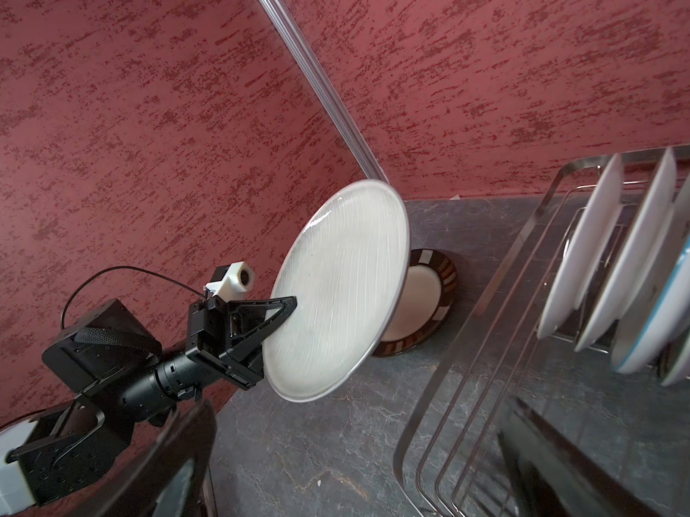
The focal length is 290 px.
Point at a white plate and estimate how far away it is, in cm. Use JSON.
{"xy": [338, 291], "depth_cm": 27.9}
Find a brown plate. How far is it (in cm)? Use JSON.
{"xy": [426, 303], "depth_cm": 48.3}
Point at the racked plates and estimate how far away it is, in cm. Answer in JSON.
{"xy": [643, 269], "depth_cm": 21.6}
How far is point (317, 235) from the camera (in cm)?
34.4
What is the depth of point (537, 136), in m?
0.480
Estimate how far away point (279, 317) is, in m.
0.316
